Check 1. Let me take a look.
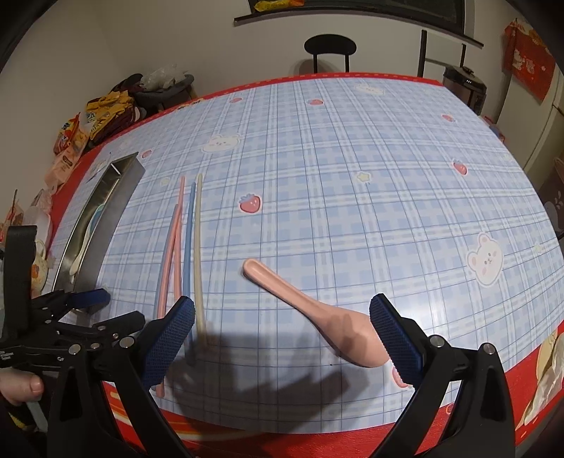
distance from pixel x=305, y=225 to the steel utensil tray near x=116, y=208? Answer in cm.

29.2 cm

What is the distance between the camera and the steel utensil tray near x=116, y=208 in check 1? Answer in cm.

27.1 cm

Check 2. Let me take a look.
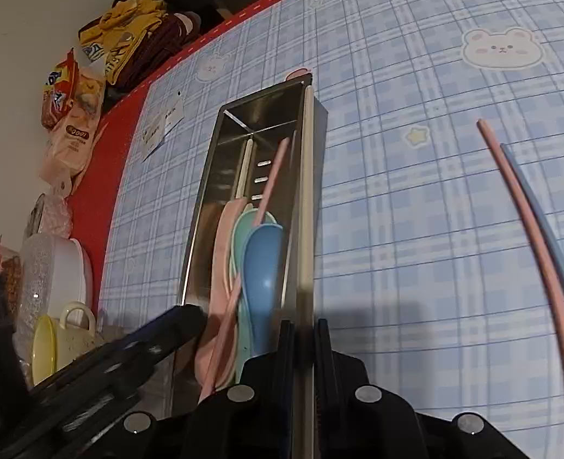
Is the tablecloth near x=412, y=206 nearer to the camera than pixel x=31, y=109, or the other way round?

The tablecloth near x=412, y=206

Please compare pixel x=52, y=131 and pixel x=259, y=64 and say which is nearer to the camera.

Pixel x=259, y=64

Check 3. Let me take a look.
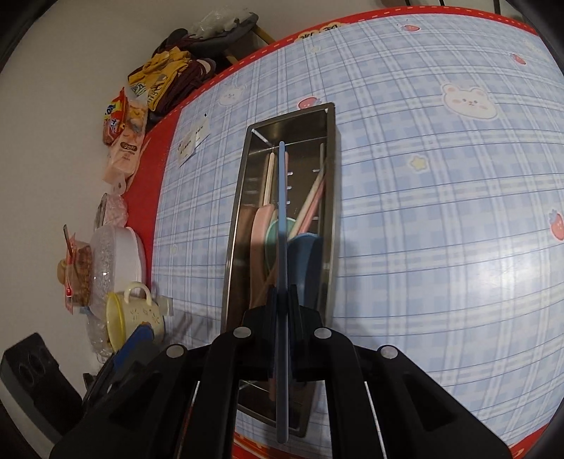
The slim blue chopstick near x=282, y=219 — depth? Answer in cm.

14.9 cm

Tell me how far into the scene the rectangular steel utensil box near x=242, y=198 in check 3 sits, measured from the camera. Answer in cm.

19.8 cm

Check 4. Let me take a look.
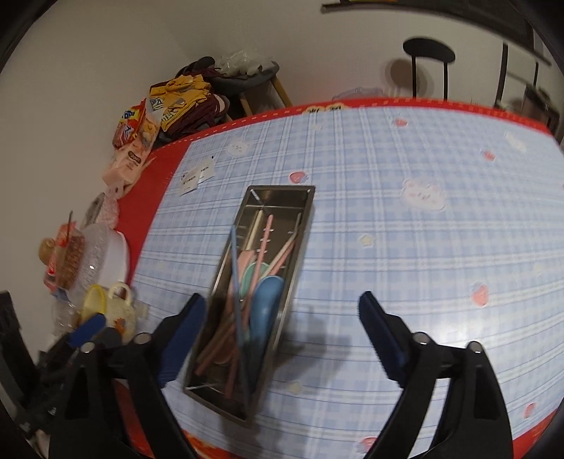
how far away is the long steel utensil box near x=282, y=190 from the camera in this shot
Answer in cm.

27.4 cm

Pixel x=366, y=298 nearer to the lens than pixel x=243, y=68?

Yep

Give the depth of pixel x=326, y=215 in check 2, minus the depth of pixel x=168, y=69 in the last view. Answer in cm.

-48.9 cm

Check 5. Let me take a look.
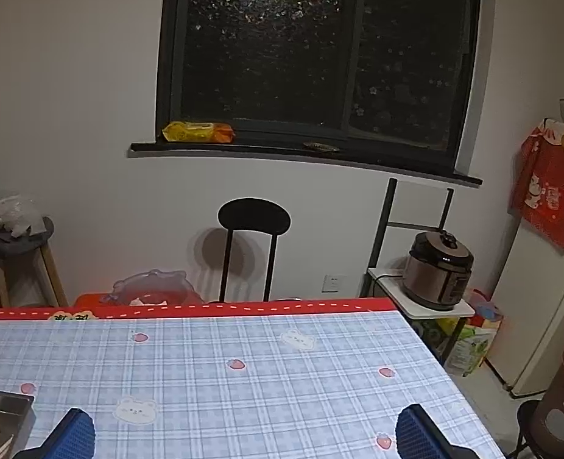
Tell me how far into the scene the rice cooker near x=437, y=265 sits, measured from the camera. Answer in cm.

136.2 cm

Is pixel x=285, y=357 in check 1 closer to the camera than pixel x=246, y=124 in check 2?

Yep

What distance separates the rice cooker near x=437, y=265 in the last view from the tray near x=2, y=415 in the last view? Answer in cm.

141.5 cm

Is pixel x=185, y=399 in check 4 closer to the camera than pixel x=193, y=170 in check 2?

Yep

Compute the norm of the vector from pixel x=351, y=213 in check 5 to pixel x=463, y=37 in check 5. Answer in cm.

108.6 cm

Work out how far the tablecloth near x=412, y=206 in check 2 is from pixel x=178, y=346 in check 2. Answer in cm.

16.3 cm

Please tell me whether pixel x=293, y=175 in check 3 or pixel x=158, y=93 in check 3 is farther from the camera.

Pixel x=158, y=93 in check 3

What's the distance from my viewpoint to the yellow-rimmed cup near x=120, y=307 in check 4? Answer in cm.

27.3 cm

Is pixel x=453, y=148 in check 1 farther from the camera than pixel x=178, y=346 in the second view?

Yep

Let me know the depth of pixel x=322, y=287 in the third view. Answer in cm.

13.9 cm

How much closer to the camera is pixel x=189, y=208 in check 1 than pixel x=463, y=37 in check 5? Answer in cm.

126.6 cm

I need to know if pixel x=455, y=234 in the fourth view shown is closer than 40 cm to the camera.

Yep

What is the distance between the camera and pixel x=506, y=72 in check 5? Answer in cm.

150.5 cm

